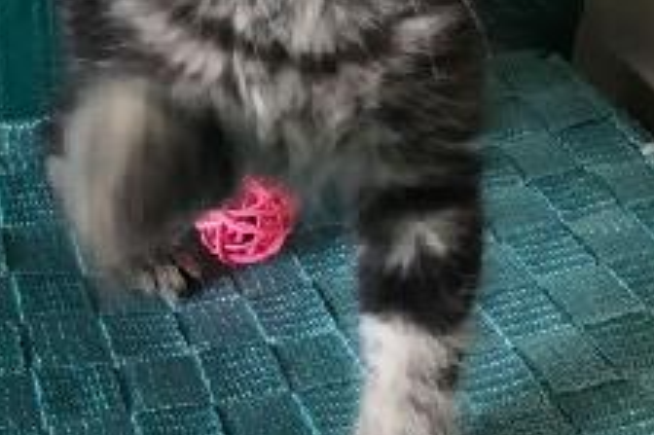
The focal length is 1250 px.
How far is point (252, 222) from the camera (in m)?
0.402
